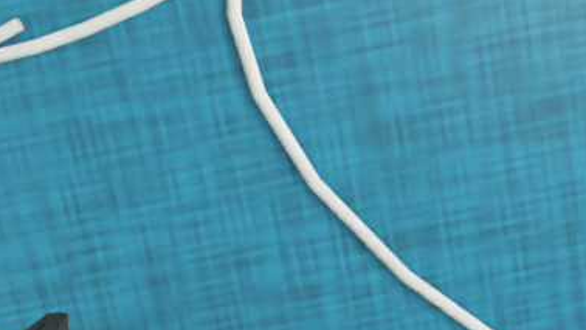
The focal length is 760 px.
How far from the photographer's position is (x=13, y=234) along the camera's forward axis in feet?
0.710

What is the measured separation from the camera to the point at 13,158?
0.695 feet

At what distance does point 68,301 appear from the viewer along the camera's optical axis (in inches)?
8.74

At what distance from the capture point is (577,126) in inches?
8.71

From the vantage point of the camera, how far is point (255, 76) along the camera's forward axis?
0.208 meters

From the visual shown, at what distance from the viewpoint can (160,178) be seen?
21.6 cm

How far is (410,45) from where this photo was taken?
21.3 cm

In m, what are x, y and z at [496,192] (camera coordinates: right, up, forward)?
(0.060, -0.008, 0.224)

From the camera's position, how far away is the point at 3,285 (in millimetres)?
220

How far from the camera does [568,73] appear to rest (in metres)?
0.218
